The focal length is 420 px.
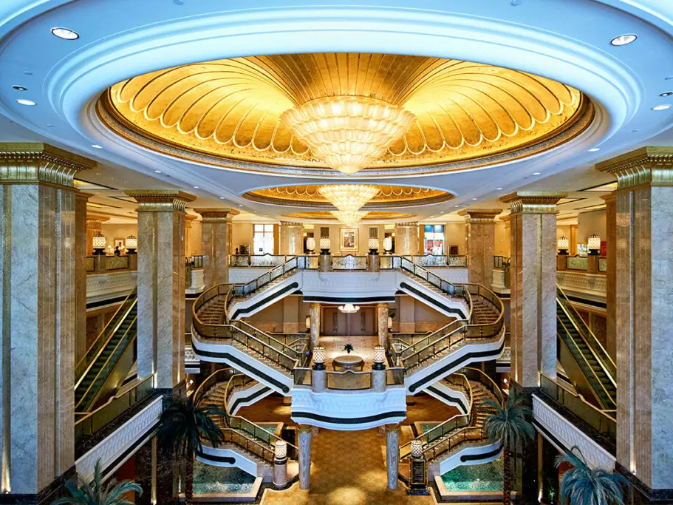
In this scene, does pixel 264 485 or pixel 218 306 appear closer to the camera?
pixel 264 485

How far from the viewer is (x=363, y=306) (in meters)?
24.0

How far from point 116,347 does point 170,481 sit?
3.92m

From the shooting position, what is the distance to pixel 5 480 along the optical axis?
6516 millimetres

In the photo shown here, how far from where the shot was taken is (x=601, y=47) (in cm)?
343

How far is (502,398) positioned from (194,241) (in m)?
22.4

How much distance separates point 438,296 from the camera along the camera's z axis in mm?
16299

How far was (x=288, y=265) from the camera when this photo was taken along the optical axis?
1743cm

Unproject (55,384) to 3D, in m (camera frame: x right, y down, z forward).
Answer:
(-4.59, 2.16, 6.96)

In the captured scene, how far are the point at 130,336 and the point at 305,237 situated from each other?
58.5 feet

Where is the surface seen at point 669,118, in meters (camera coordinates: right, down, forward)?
(3.89, -1.56, 4.89)

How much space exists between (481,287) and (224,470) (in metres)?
12.4

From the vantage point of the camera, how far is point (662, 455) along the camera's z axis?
6.58 metres

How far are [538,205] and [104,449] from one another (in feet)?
38.8

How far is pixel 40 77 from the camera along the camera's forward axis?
3940 millimetres

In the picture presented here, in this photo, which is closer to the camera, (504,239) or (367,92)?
(367,92)

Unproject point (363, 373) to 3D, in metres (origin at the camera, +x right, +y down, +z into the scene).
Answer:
(0.83, 3.64, 12.70)

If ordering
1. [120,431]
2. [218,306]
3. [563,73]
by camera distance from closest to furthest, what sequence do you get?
[563,73], [120,431], [218,306]

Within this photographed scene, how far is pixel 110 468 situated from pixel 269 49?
8.98 metres

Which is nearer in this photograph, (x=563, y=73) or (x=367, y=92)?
(x=563, y=73)

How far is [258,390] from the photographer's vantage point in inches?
655

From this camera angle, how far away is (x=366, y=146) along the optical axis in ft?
19.2

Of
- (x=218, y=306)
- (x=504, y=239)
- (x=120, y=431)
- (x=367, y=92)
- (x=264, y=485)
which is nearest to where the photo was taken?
(x=367, y=92)
